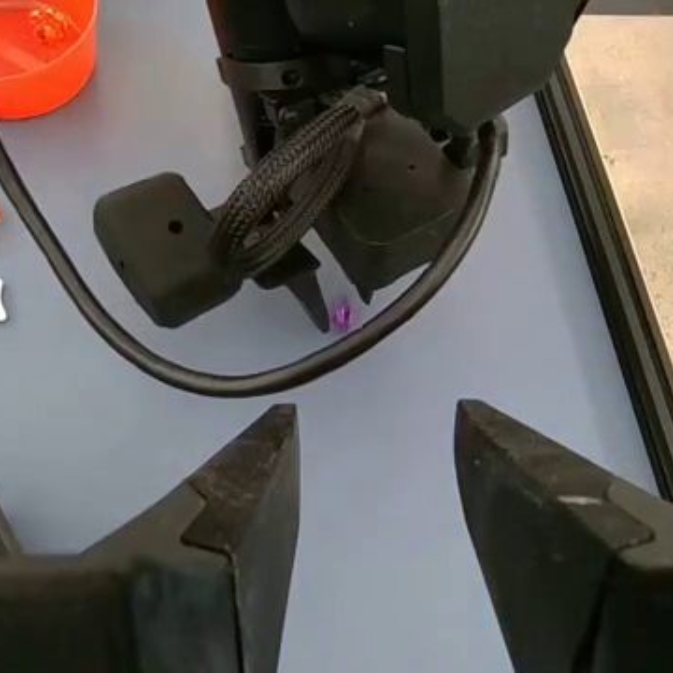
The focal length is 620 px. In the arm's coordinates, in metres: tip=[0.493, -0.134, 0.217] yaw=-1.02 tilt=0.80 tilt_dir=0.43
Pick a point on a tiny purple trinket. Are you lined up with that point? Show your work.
Tiny purple trinket: pixel (341, 315)
Going straight down, the gripper lands at: (280, 554)
Gap right in the picture ≈ 0.031 m
Gap up in the picture ≈ 0.129 m
Picture right, in the arm's axes = (cos(yaw), sin(yaw)) = (cos(-1.02), sin(-1.02)) = (0.523, -0.852)
Picture up, in the arm's axes = (-sin(yaw), cos(yaw)) = (0.852, 0.523)
Move = gap right × picture right + gap up × picture up = 0.031 × (0.523, -0.852) + 0.129 × (0.852, 0.523) = (0.126, 0.041) m
Goal = tip + move = (0.493, -0.134) + (0.126, 0.041) = (0.619, -0.093) m
Length of the move = √(0.126² + 0.041²) = 0.133 m
Lined up (within 0.02 m)? 0.133 ≥ 0.02, so no
